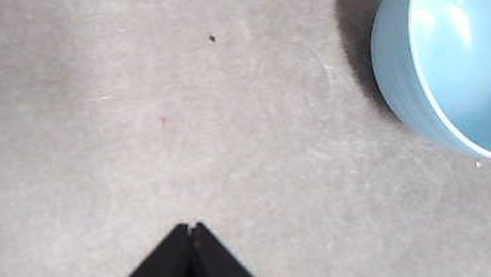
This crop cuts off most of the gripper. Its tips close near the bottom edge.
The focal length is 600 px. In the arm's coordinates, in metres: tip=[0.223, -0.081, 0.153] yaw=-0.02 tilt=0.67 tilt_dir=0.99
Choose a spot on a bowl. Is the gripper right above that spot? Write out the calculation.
Bowl: pixel (479, 40)
Where the gripper would land: (58, 252)
Error right in the image ≈ 0.243 m
Error up in the image ≈ 0.120 m
Image right, in the arm's axes = (cos(yaw), sin(yaw)) = (cos(-0.02), sin(-0.02)) = (1.000, -0.020)
Image up, in the arm's axes = (-sin(yaw), cos(yaw)) = (0.020, 1.000)
Move = error right × image right + error up × image up = 0.243 × (1.000, -0.020) + 0.120 × (0.020, 1.000) = (0.245, 0.115) m
Goal = tip + move = (0.223, -0.081) + (0.245, 0.115) = (0.468, 0.034) m
Length of the move = √(0.245² + 0.115²) = 0.271 m
Lined up (within 0.02 m)? 0.271 ≥ 0.02, so no
